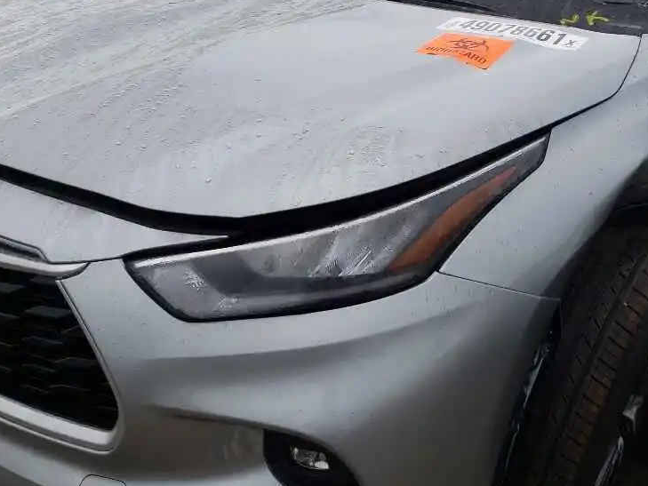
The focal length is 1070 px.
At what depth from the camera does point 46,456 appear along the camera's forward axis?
179 centimetres

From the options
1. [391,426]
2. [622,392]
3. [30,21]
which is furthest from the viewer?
[30,21]

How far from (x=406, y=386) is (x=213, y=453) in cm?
31

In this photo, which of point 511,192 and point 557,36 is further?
point 557,36

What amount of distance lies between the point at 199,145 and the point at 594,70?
30.3 inches

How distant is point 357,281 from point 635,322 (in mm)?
624

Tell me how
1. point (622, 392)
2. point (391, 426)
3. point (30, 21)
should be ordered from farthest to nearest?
point (30, 21) > point (622, 392) > point (391, 426)

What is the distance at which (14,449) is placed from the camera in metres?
1.83

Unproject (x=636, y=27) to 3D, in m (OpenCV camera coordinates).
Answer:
(0.66, -0.46, 2.18)

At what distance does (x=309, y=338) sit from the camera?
1.62 metres

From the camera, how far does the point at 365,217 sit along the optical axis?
1709mm

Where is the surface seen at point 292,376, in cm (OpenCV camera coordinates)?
(-5, 20, 162)

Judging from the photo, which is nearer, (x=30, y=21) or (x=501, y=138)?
(x=501, y=138)

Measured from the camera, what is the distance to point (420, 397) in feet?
5.45

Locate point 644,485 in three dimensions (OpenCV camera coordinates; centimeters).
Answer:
(81, 61, 268)

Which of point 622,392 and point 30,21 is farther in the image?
point 30,21

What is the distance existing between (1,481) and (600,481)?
1113 mm

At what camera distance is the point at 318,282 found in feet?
5.47

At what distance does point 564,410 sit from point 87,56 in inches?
47.6

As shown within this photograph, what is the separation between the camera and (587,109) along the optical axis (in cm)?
195

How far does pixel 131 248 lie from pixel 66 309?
142mm

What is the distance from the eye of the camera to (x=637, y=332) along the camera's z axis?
1983 mm

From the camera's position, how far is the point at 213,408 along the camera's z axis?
163 centimetres
